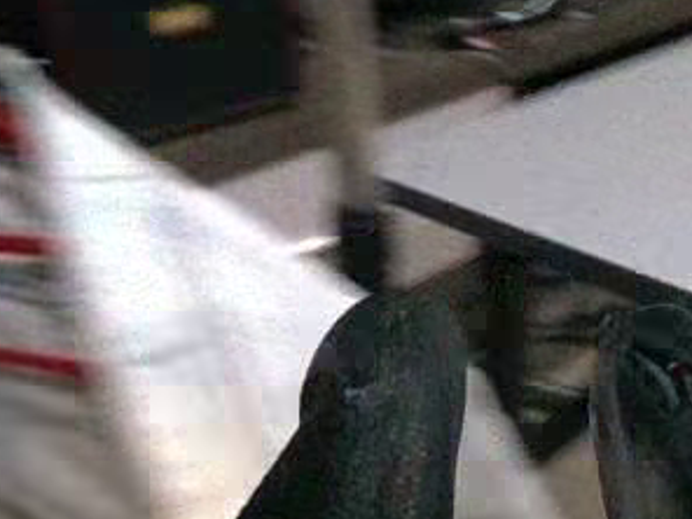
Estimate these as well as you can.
1. is the spot at pixel 309,450 nearer to camera compared to the spot at pixel 571,258
Yes.
2. Give me the depth of the spot at pixel 337,213. Roughly is fine.
532 millimeters.
3. So how far away from us is the spot at pixel 665,255 in this picture? Roughly is fine.
502 millimeters.
4. does the spot at pixel 365,202 exceed 300 millimeters in distance from the camera
Yes.
